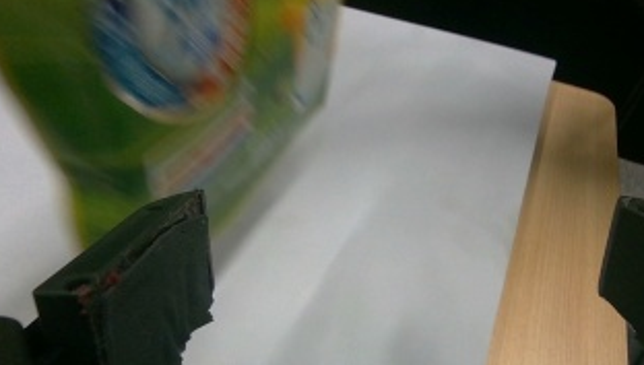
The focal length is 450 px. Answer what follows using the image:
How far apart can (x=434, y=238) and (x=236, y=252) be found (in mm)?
111

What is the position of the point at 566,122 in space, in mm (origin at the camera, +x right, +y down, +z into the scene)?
(230, -57, 403)

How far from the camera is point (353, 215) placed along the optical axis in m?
0.26

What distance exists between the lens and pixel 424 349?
20.0 centimetres

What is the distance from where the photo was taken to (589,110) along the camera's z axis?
1.399ft

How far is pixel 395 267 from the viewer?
0.24m

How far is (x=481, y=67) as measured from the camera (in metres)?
0.43

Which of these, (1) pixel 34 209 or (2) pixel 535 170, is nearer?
(1) pixel 34 209

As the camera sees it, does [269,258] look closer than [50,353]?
No

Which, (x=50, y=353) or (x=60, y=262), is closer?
(x=50, y=353)

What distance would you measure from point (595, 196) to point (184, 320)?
1.098 ft

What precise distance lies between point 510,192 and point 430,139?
73 millimetres

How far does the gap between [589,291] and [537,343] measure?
5.8cm

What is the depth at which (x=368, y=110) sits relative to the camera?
1.171 ft

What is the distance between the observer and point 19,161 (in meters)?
0.28

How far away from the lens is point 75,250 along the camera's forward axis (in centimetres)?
23.2

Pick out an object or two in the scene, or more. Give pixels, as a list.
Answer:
- pouch (184, 67)

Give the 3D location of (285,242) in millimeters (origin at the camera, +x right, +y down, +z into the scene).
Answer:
(-19, 33, 245)
